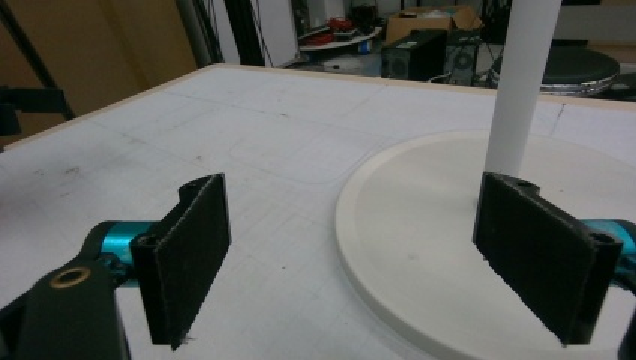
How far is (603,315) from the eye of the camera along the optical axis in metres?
0.141

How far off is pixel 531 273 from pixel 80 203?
0.369m

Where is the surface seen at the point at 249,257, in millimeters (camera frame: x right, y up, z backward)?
(-46, -53, -222)

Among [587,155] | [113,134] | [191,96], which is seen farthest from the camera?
[191,96]

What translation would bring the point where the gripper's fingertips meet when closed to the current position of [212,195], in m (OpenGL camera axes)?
(-0.038, 0.002, 0.023)

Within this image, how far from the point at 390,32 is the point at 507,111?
2.292 meters

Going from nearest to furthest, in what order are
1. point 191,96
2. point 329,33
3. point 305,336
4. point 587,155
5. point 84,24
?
point 305,336 → point 587,155 → point 191,96 → point 84,24 → point 329,33

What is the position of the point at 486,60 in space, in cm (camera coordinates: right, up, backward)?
(99.2, 69.6, -190.0)

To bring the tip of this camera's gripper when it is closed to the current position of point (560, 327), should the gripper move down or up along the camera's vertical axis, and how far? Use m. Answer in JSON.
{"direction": "down", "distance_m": 0.026}

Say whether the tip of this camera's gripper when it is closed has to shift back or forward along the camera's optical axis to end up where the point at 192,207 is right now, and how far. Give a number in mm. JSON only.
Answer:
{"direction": "back", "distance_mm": 34}

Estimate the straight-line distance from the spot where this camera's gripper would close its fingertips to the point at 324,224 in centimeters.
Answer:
12.7

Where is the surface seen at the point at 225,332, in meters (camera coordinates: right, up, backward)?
(-0.051, -0.085, -0.180)

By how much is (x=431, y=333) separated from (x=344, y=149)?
0.200 m

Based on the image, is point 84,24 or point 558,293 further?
point 84,24

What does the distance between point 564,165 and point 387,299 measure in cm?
17.1

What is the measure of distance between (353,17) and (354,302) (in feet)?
9.644

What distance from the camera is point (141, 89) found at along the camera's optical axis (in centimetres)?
181.5

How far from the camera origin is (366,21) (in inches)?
104.50

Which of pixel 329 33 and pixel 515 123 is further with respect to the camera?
pixel 329 33

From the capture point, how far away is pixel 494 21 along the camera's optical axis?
7.000 feet

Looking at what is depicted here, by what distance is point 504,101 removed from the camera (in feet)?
0.563

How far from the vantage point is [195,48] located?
6.434ft

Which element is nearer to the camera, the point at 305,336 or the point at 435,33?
the point at 305,336

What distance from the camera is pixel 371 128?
0.347 m

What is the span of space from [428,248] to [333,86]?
0.336 meters

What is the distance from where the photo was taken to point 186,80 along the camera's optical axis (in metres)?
0.632

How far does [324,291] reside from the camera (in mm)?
191
